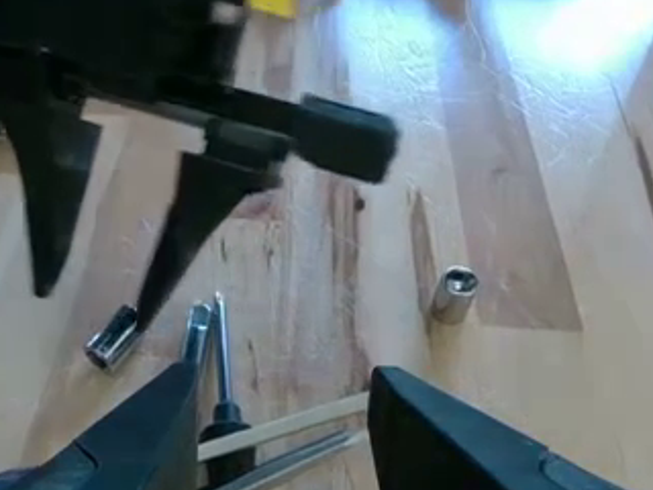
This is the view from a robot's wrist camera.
how far away is the spot at pixel x=494, y=164 from the camera in this shot
(in millimeters) Format: JSON
Answer:
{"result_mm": 373}
how far away is the spot at pixel x=284, y=241 from the spot at pixel x=331, y=82
(in millimeters) Format: JSON
Answer:
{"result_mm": 132}
Quick one: depth of the spot at pixel x=319, y=417? (in millimeters) Format: JSON
Answer:
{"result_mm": 263}
